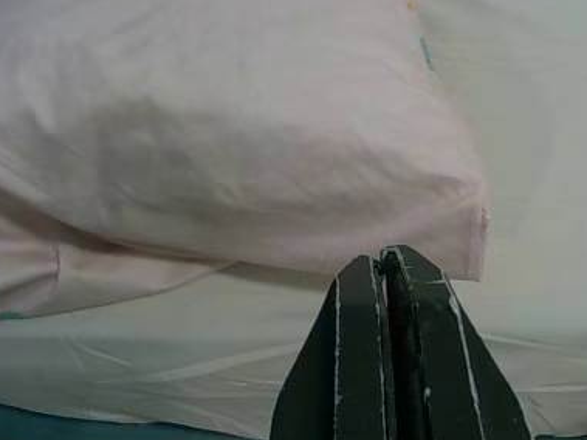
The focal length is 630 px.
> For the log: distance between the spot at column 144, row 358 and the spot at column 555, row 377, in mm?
Approximately 274 mm
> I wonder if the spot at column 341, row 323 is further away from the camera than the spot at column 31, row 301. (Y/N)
N
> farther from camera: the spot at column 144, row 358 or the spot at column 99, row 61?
The spot at column 144, row 358
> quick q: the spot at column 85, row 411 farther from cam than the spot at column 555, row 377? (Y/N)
Y
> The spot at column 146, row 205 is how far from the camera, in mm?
Approximately 352 mm
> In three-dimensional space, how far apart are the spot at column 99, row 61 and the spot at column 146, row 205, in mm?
Approximately 80 mm
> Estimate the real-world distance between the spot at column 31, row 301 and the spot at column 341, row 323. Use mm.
Approximately 363 mm
